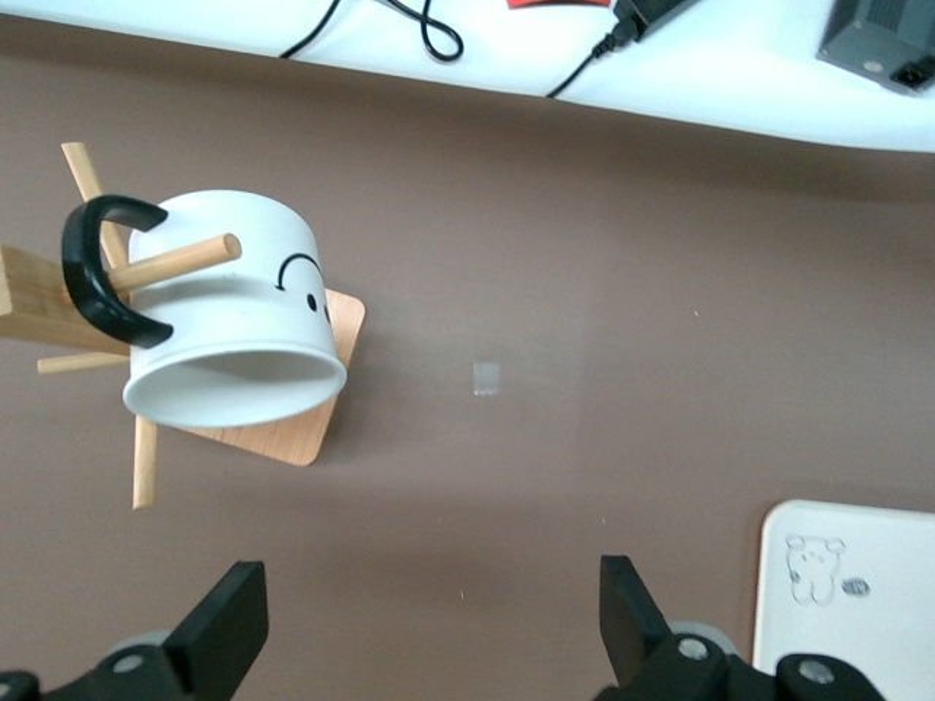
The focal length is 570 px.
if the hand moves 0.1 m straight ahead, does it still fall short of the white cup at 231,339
no
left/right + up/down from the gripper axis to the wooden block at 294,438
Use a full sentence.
In the tool frame, pointing the fingers straight at the wooden block at 294,438 calls for a shift of 0.150 m left and 0.042 m down.
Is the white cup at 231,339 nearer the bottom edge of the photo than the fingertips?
No.
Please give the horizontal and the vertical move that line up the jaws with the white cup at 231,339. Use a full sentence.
Aligning the claw with the white cup at 231,339 in the tool frame takes 0.086 m left and 0.064 m up.
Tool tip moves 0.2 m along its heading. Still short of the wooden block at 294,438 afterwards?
yes
